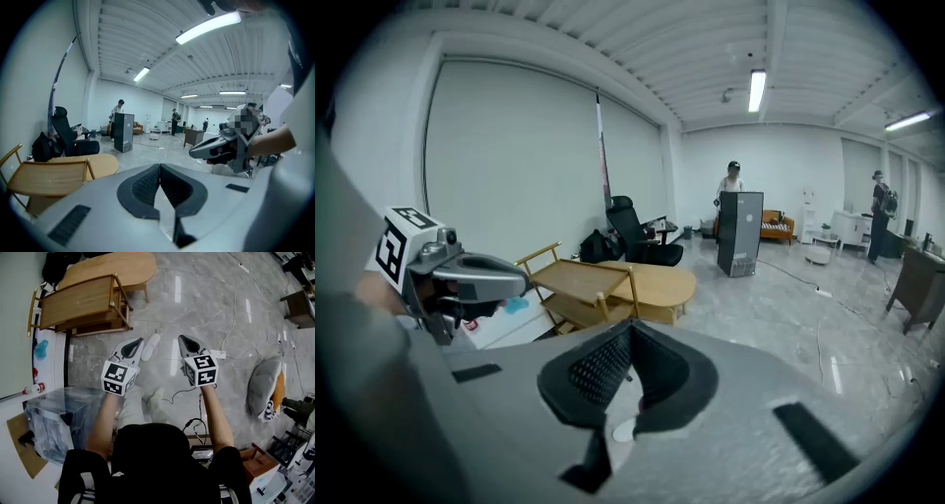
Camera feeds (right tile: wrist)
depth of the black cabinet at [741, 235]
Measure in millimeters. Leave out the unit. 1543
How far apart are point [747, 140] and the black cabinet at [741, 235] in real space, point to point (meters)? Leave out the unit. 2.887
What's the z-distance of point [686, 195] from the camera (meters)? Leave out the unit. 3.746
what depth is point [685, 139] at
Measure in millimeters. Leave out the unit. 3343
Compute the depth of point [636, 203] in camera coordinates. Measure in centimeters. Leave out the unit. 236.3
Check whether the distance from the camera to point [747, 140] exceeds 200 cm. Yep.
